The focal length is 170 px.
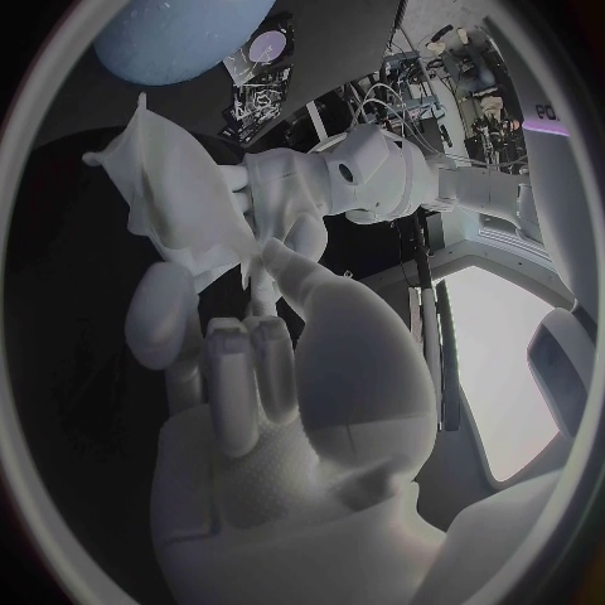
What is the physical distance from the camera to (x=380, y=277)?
2766 mm

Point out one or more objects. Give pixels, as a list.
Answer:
- mask [175, 189]

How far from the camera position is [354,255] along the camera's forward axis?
9.525ft

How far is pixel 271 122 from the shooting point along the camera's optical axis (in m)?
0.49

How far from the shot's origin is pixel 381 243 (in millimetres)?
2670

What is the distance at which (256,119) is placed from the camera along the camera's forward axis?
1.395 ft

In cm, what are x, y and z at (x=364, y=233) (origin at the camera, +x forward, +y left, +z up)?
(268.3, -115.7, 94.2)

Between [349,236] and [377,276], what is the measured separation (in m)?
0.76

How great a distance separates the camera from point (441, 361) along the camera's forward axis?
36.8 centimetres

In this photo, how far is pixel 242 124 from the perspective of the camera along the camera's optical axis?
409 millimetres

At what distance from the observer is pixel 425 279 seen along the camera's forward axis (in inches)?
19.10

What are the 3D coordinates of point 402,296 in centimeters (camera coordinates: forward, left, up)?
(215.3, -150.6, 6.3)
